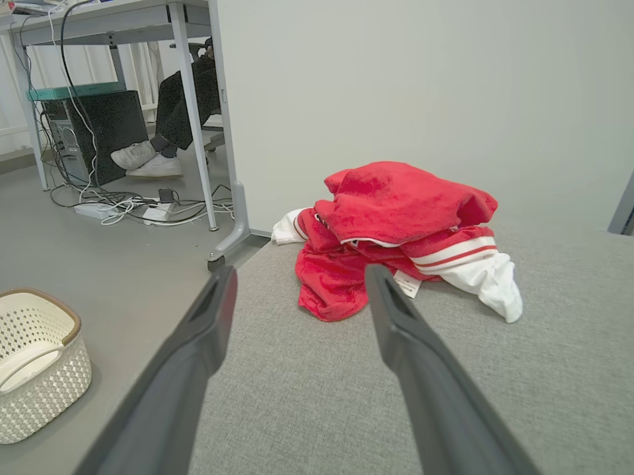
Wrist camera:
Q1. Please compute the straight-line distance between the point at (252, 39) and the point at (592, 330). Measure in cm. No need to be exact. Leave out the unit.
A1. 90

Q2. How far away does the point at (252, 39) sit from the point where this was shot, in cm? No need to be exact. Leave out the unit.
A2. 83

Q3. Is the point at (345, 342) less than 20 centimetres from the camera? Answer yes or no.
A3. No

